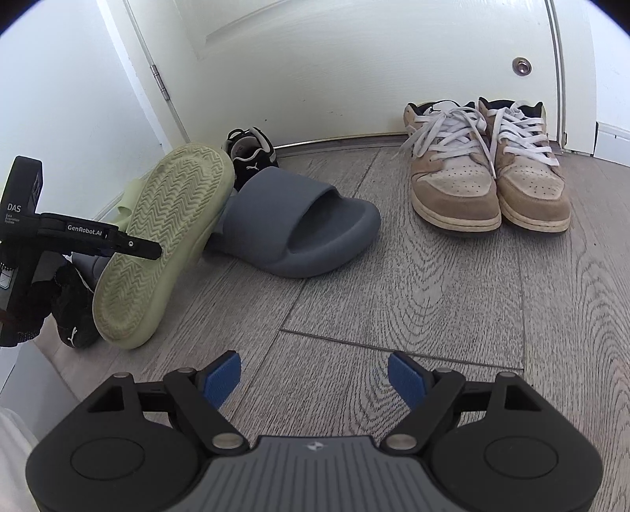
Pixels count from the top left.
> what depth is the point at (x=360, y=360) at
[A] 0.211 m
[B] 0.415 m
A
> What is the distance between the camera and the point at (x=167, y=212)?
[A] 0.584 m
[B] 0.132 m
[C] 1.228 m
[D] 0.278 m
D
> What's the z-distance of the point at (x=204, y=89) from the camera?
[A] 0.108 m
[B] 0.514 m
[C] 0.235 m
B
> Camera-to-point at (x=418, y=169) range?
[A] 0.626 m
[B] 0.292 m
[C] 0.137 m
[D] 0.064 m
B
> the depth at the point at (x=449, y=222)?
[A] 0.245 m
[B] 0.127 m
A
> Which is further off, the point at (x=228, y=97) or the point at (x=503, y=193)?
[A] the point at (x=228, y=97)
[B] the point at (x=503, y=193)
A
